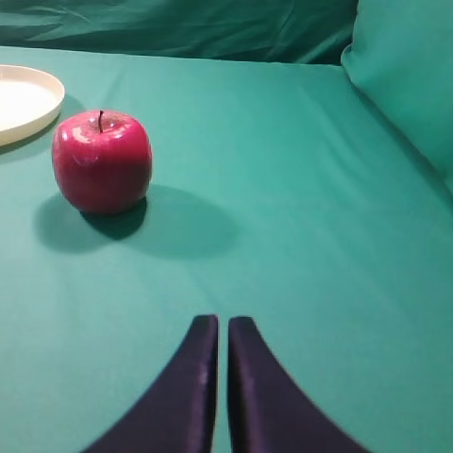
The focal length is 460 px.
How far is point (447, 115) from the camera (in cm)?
40.3
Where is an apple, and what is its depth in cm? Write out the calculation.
Location: (102, 150)
Edge pixels: (101, 110), (101, 213)
Span in the image = 213 - 110 = 103 px
Real span ≈ 7.9 cm
Depth = focal length * real span / span in the image = 460 * 7.9 / 103 = 35.3 cm
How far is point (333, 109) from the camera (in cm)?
55.8
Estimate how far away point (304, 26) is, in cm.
69.4
